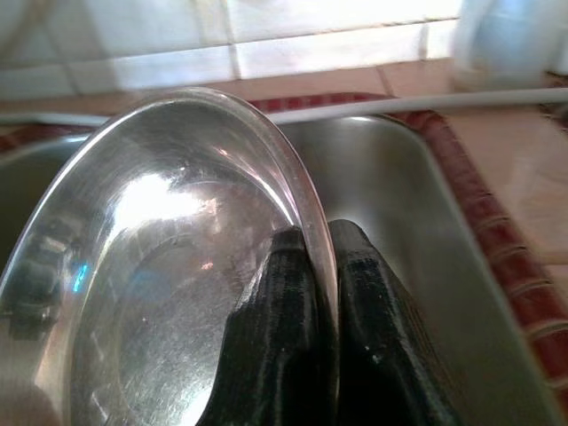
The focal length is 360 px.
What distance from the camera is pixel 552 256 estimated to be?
157mm

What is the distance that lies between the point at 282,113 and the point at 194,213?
0.18 metres

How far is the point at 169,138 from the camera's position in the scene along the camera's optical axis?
0.479 feet

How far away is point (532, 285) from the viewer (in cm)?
15.0

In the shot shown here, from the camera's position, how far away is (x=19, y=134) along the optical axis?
13.13 inches

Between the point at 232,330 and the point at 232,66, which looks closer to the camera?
the point at 232,330

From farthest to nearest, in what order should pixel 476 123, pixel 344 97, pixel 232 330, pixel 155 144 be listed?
pixel 344 97 > pixel 476 123 > pixel 155 144 > pixel 232 330

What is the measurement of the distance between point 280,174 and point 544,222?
0.15 metres

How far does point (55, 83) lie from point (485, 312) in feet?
1.47

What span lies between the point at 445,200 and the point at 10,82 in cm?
45.4

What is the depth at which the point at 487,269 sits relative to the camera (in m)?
0.17

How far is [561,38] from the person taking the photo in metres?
0.25

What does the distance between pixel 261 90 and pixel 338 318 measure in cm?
30.9

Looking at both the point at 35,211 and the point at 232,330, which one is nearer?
the point at 232,330

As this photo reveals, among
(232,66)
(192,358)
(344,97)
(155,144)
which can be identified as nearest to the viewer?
(192,358)

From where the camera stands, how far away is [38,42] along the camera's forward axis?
14.25 inches

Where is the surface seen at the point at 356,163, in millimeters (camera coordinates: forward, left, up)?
(311, -64, 40)

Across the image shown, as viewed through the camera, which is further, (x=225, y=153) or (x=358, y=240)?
(x=225, y=153)

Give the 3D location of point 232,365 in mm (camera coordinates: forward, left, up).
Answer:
(57, 8, -25)

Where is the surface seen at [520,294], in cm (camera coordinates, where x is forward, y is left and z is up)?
(15.1, -10.1, -3.6)

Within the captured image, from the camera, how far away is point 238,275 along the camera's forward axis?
0.12 meters

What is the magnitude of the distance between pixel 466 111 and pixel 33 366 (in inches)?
12.01

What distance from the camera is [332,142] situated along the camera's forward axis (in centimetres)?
30.8
